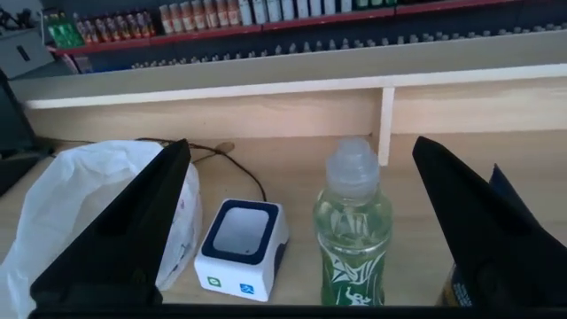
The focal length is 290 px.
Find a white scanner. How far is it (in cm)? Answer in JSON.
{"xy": [241, 244], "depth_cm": 36.7}
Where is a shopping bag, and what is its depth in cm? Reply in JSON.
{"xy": [80, 208], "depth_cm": 53.9}
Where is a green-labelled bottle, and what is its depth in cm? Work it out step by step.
Pixel: (352, 232)
Edge pixels: (314, 221), (392, 221)
Size in pixels = 392 - 314 = 78 px
Actual size ~ 6.2 cm
Distance from the camera = focal length * actual size / size in pixels = 290 * 6.2 / 78 = 23.1 cm
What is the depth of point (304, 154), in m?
0.593
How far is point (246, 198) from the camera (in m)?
0.524
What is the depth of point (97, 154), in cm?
51.9
